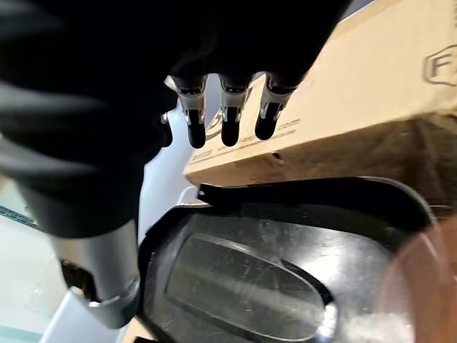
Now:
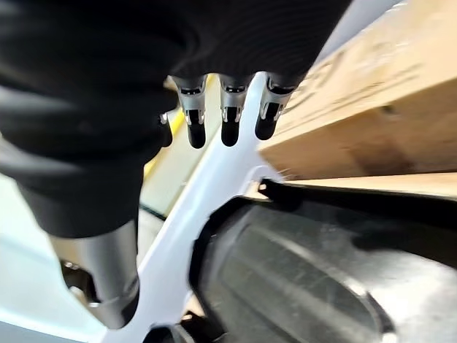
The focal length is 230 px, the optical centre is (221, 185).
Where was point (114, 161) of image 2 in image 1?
on the gripper
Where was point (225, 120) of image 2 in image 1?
on the gripper
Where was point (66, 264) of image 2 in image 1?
on the gripper
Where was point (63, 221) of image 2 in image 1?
on the gripper
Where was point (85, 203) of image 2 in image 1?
on the gripper
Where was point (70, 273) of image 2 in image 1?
on the gripper
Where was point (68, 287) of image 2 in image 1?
on the gripper
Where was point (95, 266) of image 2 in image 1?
on the gripper
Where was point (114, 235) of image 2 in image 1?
on the gripper
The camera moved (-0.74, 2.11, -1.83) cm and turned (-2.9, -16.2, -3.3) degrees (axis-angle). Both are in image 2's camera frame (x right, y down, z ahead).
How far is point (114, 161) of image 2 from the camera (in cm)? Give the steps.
In image 1: it moves with the camera, so can't triangulate
Depth ≈ 5.8 cm
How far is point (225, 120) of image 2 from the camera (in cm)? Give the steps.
In image 1: it moves with the camera, so can't triangulate
Depth ≈ 15.4 cm
